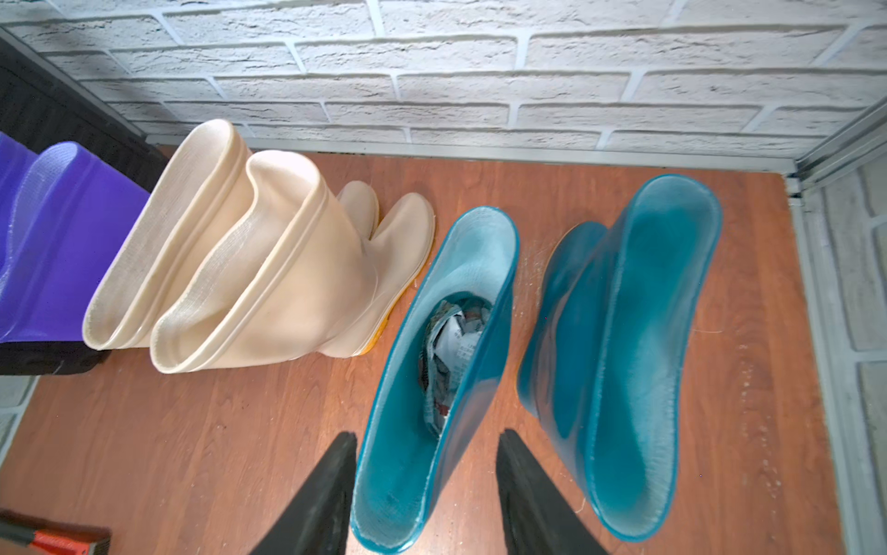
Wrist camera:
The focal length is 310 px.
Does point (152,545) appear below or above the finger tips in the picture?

below

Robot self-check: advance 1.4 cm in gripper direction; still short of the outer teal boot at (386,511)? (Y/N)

Y

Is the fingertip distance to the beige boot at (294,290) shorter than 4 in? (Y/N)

N

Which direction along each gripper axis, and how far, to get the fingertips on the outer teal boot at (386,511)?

left: 0.9 in, down: 3.6 in, forward: 1.2 in

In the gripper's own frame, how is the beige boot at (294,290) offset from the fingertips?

left: 4.1 in, down: 1.2 in, forward: 5.7 in

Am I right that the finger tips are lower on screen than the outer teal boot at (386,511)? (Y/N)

N

